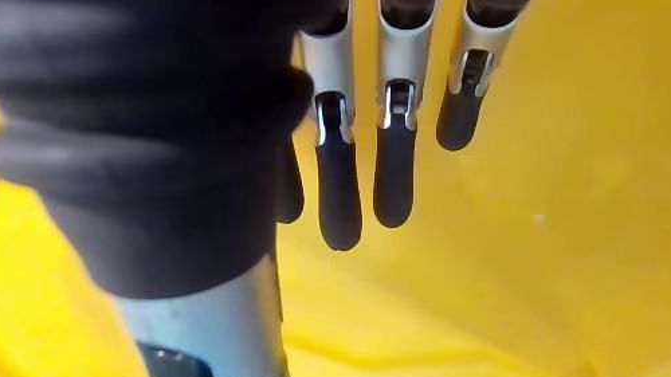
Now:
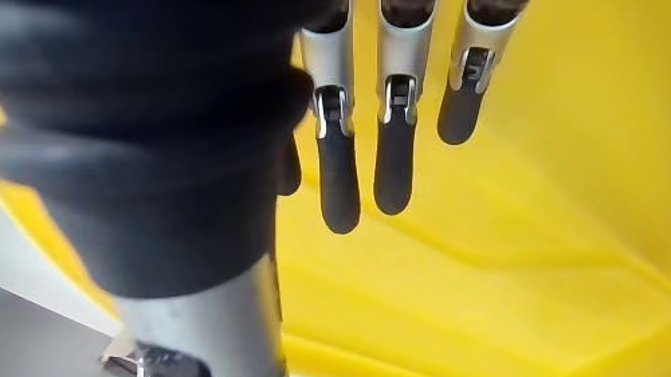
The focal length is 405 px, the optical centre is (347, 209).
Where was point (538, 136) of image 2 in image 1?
[456, 274]
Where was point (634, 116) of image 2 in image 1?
[539, 250]
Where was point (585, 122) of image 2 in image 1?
[497, 259]
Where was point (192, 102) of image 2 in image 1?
on the gripper
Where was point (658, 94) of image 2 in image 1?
[558, 233]
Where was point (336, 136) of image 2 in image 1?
on the gripper
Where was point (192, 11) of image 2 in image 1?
on the gripper
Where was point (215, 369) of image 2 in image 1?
on the gripper
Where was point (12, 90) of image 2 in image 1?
on the gripper
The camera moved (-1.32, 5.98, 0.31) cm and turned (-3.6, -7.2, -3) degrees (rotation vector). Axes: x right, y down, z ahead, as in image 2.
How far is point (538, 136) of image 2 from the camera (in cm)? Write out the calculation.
Match in image 1: (456, 274)
Lens distortion: small
Corrected for the turn = (456, 274) rotated by (3.6, 7.2, 3) degrees = (508, 257)
Disparity in y = 257 - 136 = 121 px
Pixels from centre = 257 - 209 = 48 px
Depth = (focal length × move down - pixels from centre × move ahead) / disparity = (405 × 5.98 - 48 × 0.31) / 121 = (2421.9 - 14.88) / 121 = 2407.02 / 121 = 19.9 cm
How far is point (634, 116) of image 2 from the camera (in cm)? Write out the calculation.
Match in image 1: (539, 250)
Lens distortion: small
Corrected for the turn = (539, 250) rotated by (3.6, 7.2, 3) degrees = (602, 238)
Disparity in y = 238 - 116 = 122 px
Pixels from centre = 238 - 209 = 29 px
Depth = (focal length × move down - pixels from centre × move ahead) / disparity = (405 × 5.98 - 29 × 0.31) / 122 = (2421.9 - 8.99) / 122 = 2412.91 / 122 = 19.8 cm
